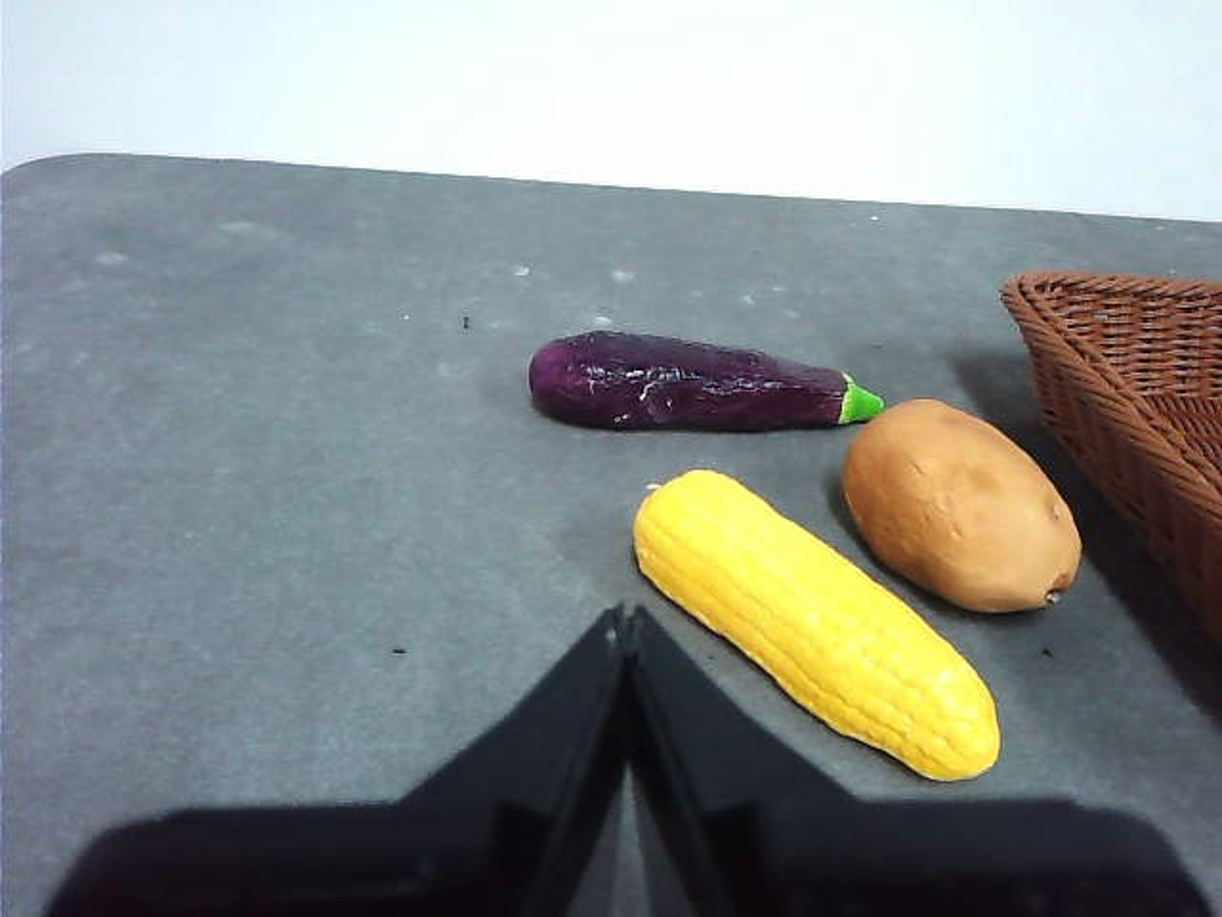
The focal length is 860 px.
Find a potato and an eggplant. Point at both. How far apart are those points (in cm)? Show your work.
Potato: at (951, 505), depth ≈ 29.2 cm
Eggplant: at (613, 381), depth ≈ 38.2 cm
Offset in the image plane ≈ 12.5 cm
Depth offset = 38.2 - 29.2 = 9.0 cm
Distance = √(offset in the image plane² + depth offset²) = √(12.5² + 9.0²) = 15.4 cm
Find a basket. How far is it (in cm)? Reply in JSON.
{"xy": [1127, 348], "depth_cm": 44.6}
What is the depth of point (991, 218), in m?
0.73
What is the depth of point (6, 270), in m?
0.48
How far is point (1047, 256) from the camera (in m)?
0.66
